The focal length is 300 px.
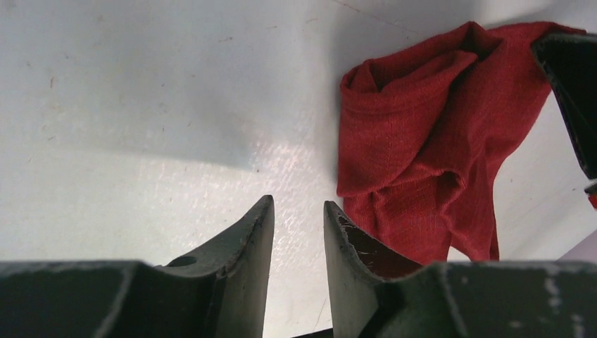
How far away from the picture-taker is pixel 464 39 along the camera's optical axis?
14.9 centimetres

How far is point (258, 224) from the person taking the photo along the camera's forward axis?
0.107 meters

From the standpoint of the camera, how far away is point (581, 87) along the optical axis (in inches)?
6.15

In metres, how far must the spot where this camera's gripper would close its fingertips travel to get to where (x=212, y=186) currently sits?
0.043

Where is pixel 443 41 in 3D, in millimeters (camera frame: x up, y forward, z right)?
(63, 146, 70)

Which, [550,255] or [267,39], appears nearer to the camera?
[267,39]

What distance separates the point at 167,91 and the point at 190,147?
0.091 ft

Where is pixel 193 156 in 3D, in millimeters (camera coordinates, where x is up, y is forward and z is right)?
(6, 137, -48)

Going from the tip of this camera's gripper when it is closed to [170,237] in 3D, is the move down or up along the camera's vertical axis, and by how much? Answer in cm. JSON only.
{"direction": "down", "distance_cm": 1.9}

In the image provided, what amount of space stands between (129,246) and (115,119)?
0.243ft

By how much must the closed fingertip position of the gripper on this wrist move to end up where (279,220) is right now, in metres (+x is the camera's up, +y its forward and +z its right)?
(-0.014, 0.043, -0.011)

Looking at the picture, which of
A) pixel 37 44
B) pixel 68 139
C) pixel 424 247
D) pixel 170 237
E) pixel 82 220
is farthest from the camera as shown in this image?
pixel 424 247

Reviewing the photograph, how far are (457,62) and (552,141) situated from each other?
22.4cm

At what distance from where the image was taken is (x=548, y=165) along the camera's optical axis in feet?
1.027

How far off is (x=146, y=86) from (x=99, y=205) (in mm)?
62

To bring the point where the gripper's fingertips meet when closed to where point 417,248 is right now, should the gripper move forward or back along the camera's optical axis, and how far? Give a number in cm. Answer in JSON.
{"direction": "forward", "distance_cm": 6.3}

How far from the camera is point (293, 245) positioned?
0.708ft

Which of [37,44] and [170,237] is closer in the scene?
[37,44]

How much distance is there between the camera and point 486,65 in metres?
0.137

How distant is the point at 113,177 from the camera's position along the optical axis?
0.128 metres

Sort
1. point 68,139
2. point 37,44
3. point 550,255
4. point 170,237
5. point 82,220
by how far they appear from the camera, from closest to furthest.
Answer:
1. point 37,44
2. point 68,139
3. point 82,220
4. point 170,237
5. point 550,255

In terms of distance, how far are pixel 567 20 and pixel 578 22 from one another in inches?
0.49

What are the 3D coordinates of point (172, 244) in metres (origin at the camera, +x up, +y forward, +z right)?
(-0.041, 0.167, -0.071)

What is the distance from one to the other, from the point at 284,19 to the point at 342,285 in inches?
3.79

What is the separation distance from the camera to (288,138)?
0.500 ft

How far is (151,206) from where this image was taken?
0.476 ft
